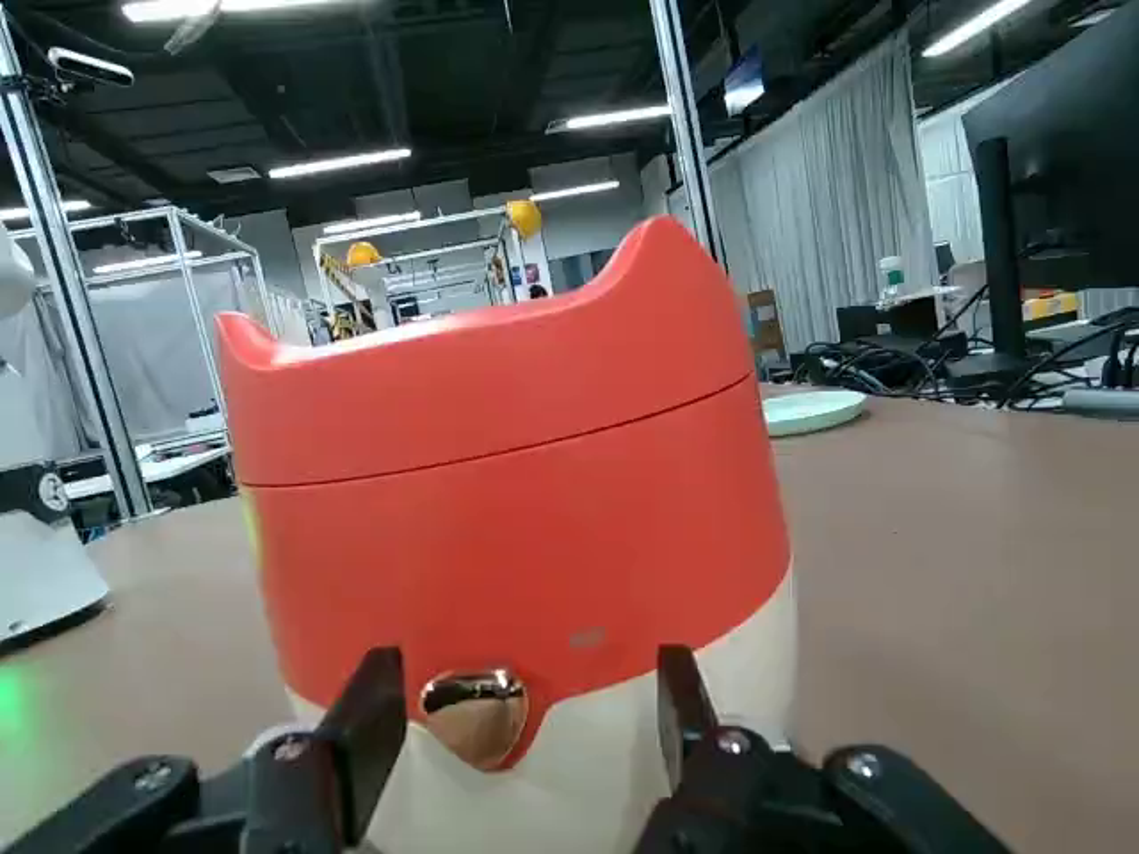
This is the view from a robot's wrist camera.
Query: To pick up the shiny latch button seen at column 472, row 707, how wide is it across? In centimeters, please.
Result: 2.5 centimeters
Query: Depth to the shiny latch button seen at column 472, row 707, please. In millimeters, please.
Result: 161 millimeters
